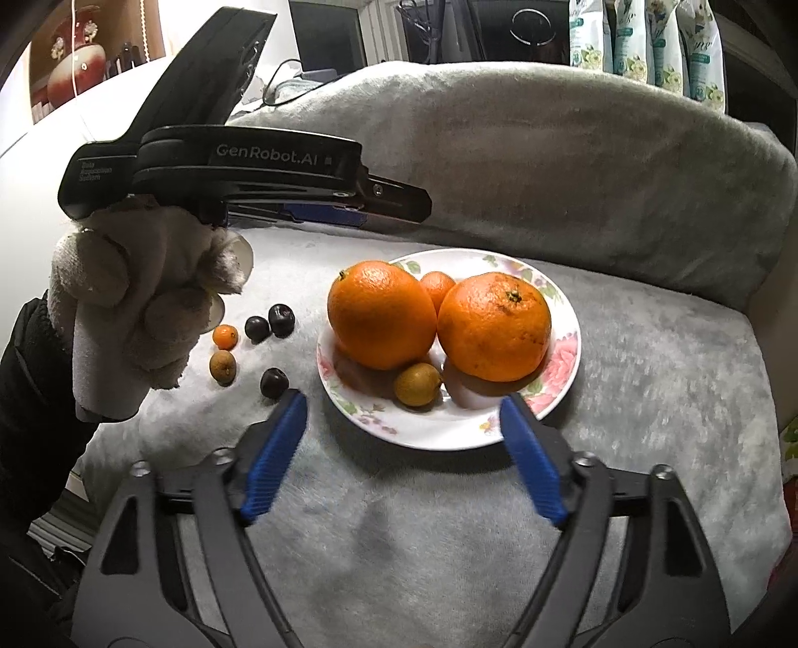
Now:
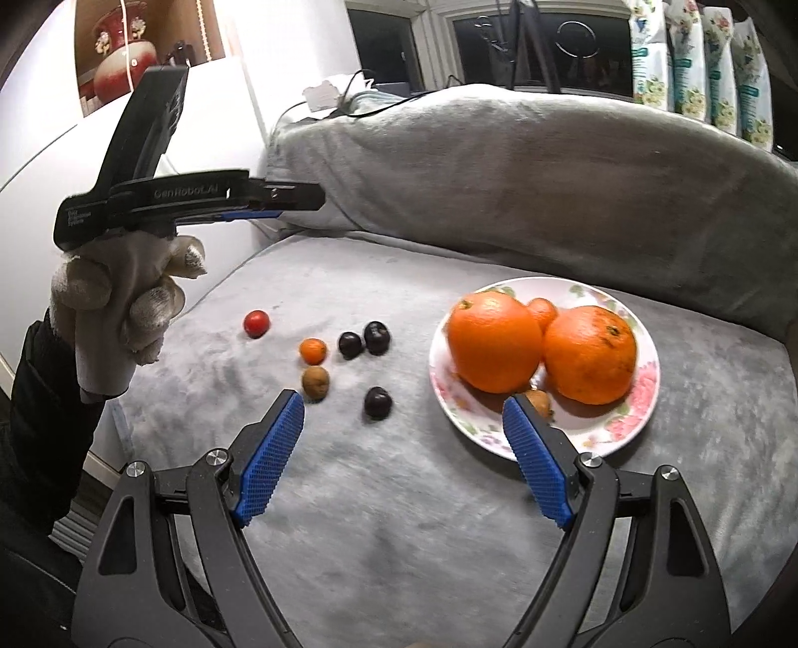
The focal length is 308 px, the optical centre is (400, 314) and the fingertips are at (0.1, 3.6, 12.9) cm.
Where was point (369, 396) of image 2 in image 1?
[265, 377]
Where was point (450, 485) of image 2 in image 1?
[336, 469]
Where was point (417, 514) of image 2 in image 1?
[302, 498]
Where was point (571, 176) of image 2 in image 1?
[482, 143]
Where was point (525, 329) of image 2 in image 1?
[411, 301]
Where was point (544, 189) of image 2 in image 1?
[455, 159]
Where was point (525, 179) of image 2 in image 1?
[433, 150]
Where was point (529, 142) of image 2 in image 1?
[436, 112]
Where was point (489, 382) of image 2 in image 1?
[373, 358]
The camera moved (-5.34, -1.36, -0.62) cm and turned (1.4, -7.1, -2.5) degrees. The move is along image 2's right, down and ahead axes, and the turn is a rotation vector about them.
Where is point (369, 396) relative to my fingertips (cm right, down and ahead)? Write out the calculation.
In image 1: (265, 377)
Lens distortion: too large to triangulate
Depth by eye ≈ 22.6 cm
Right of the camera ≈ -2.3 cm
Down from the camera ≈ 6.2 cm
Offset = (right, down, depth) - fingertips = (-2.3, 6.2, 22.6) - (0.1, 3.6, 12.9) = (-2.4, 2.6, 9.7) cm
If I closed now, would that point be between the fingertips? no
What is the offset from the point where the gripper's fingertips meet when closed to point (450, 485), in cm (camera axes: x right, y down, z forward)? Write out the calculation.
In image 1: (336, 469)
Lens distortion: too large to triangulate
Depth by eye ≈ 17.2 cm
Right of the camera ≈ 3.2 cm
Down from the camera ≈ 10.9 cm
Offset = (right, down, depth) - fingertips = (3.2, 10.9, 17.2) - (0.1, 3.6, 12.9) = (3.1, 7.3, 4.3) cm
If I closed now, would that point be between the fingertips? no
